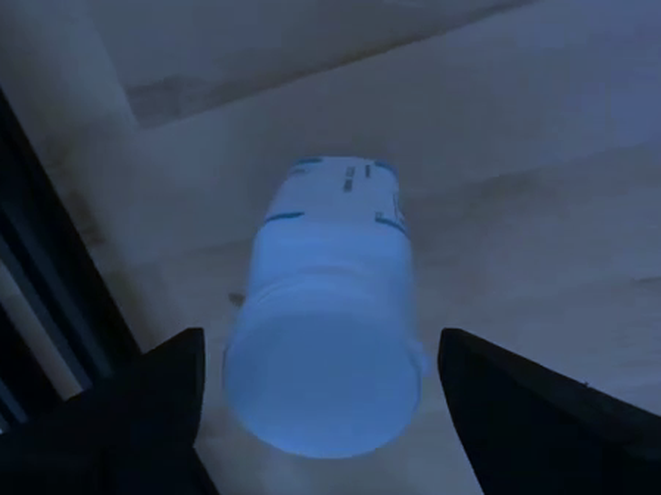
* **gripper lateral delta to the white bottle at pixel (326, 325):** left: 0.2 cm
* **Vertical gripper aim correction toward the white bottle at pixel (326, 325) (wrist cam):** up
